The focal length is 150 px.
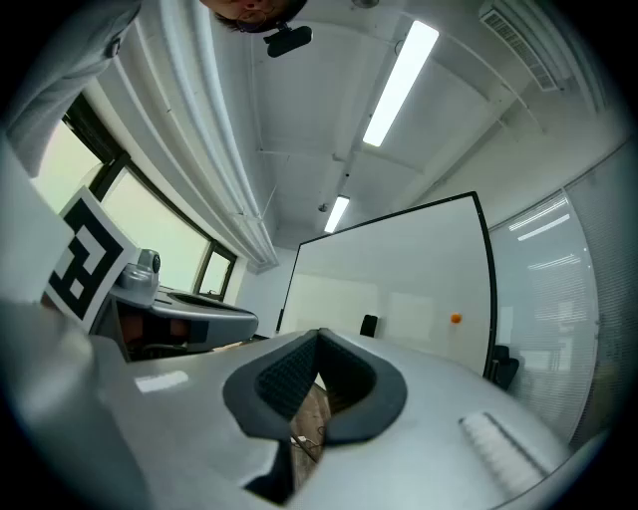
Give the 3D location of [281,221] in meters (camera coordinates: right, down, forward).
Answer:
(-1.072, -0.898, 4.142)

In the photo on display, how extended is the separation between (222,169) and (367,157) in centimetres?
204.3

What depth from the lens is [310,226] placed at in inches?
164.46

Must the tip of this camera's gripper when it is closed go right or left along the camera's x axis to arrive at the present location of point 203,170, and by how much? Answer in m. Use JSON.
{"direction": "left", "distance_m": 0.955}

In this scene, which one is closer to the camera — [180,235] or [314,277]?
[314,277]

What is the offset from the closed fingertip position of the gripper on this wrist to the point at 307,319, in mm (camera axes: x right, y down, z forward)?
(-70, 370, 813)

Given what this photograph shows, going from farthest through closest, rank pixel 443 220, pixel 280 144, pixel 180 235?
1. pixel 280 144
2. pixel 180 235
3. pixel 443 220

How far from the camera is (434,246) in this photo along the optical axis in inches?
19.85

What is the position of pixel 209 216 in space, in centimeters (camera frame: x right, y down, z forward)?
(-128.9, -43.2, 152.0)

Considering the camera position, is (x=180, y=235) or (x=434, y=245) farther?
(x=180, y=235)

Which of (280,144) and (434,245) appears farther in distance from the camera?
(280,144)

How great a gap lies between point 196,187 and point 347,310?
164.2 cm

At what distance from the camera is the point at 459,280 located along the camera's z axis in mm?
396

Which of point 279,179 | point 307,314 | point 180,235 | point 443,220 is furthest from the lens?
point 279,179

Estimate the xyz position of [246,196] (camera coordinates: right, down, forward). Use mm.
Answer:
(-701, -546, 1321)

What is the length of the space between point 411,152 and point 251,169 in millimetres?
2406

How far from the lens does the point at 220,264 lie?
8.383 feet

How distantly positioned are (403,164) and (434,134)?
0.663m

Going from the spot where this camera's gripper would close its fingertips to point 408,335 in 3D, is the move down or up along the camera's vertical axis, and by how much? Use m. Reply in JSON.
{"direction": "down", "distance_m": 0.244}

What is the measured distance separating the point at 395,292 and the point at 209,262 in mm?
2704

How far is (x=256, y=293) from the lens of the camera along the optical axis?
3534 mm

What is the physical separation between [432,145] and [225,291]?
4396mm

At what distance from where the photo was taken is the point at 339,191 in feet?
9.123

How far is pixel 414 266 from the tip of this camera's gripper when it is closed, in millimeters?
582

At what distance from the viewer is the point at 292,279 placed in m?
1.242

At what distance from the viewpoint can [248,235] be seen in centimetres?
231.8

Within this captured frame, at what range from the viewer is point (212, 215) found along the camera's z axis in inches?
61.58
